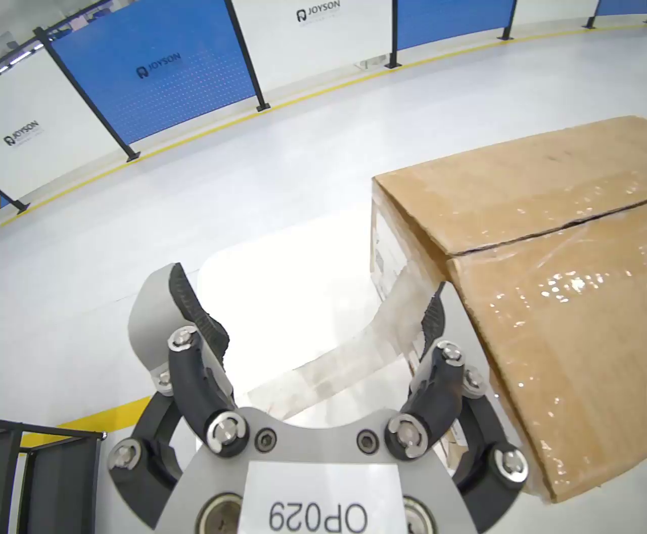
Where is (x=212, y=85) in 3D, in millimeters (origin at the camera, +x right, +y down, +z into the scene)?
(-944, -1738, 2157)

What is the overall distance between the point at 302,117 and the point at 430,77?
1224 mm

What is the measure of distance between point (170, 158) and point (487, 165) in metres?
2.69

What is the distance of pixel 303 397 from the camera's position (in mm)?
267

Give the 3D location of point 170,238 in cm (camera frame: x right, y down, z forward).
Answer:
(-93.2, -21.9, 154.7)

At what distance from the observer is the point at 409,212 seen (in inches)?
7.04

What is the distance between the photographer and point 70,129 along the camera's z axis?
2062mm

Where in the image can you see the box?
(530, 243)

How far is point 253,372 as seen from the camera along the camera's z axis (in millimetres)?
301

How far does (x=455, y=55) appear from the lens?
227.8cm

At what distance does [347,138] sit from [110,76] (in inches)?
82.29

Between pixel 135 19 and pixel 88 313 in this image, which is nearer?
pixel 88 313

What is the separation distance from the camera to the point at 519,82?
1777 mm

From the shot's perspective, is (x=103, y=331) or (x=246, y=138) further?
(x=246, y=138)

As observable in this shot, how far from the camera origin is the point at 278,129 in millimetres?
2077

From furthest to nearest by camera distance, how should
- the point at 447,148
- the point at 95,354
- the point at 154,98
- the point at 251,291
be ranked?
the point at 154,98 > the point at 447,148 > the point at 95,354 > the point at 251,291

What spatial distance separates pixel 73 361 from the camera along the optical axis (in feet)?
3.81

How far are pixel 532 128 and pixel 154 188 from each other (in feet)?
9.10
